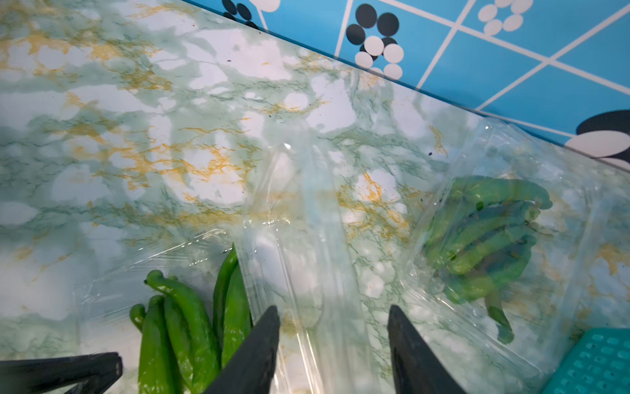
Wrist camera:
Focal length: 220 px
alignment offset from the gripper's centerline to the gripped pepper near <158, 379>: Left: 13 cm and down: 11 cm
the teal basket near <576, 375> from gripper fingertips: 26 cm
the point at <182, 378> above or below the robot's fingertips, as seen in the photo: Below
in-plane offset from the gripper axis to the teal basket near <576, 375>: Right: 22 cm and down: 13 cm
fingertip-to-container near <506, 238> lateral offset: Right: 18 cm
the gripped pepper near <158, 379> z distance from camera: 17 cm
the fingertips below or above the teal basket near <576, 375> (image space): Above
